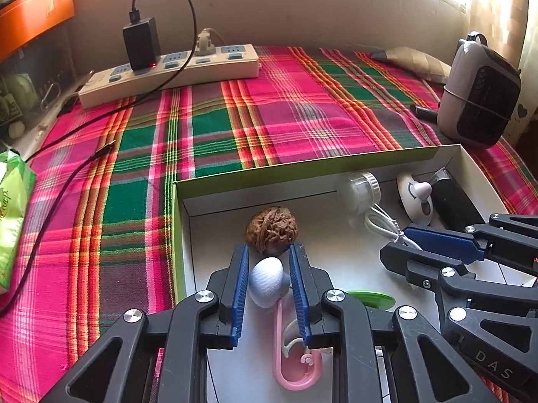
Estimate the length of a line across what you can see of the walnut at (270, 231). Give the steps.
Real span ≈ 2.8 cm
Opposite edges: (256, 249), (289, 210)
Apparent span = √((289 - 256)² + (249 - 210)²) = 51 px
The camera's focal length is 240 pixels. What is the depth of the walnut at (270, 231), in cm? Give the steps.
Distance from the camera = focal length × real span / apparent span = 240 × 2.8 / 51 = 13.2 cm
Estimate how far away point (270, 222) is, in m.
0.123
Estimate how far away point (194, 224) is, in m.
0.146
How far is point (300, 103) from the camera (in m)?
0.245
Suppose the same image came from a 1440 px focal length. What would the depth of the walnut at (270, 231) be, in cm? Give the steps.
Distance from the camera = focal length × real span / apparent span = 1440 × 2.8 / 51 = 79.1 cm
